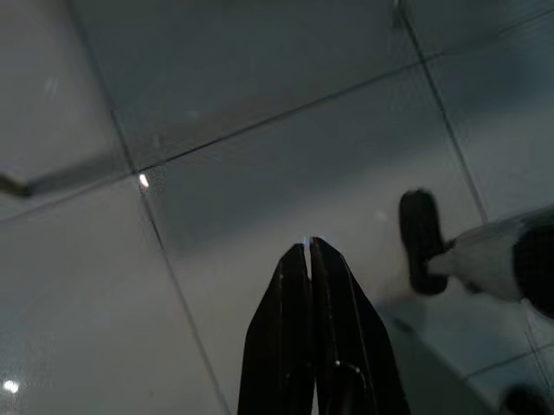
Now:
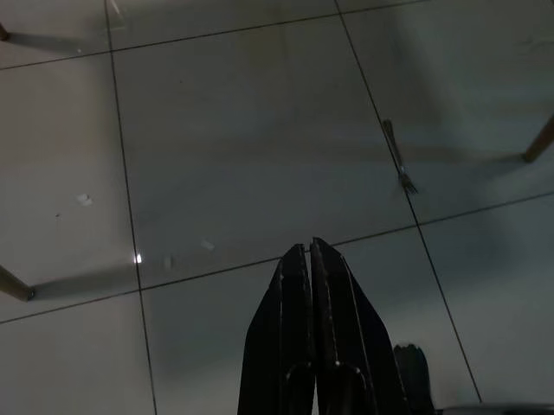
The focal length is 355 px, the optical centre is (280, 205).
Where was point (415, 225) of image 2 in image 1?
[418, 62]
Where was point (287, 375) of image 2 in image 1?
on the gripper
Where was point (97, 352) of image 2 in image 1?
[107, 236]
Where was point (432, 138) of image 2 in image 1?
out of view
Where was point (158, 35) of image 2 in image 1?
out of view
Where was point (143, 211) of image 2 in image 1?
[118, 91]
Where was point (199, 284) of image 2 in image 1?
[194, 159]
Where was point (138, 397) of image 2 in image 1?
[157, 270]
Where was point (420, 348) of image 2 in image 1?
[427, 192]
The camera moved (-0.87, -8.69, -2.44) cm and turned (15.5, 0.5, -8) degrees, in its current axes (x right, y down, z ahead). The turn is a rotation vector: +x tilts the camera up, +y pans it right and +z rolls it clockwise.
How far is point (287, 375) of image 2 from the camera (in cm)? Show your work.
Match in image 1: it moves with the camera, so can't triangulate
Estimated depth ≈ 6.8 cm
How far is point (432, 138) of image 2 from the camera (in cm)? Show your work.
Match in image 1: out of view, so can't triangulate
Estimated depth ≈ 84.9 cm
